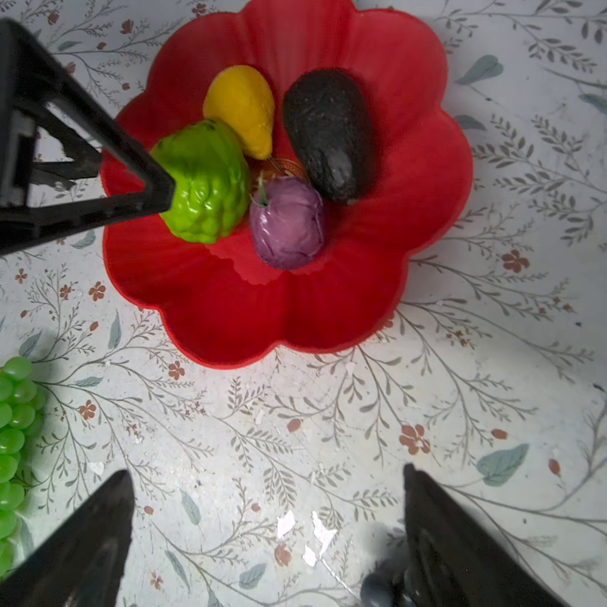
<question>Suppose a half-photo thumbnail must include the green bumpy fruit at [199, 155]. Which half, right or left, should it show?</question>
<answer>Left.</answer>
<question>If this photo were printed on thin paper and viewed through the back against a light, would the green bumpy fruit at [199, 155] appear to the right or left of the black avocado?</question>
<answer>Right.</answer>
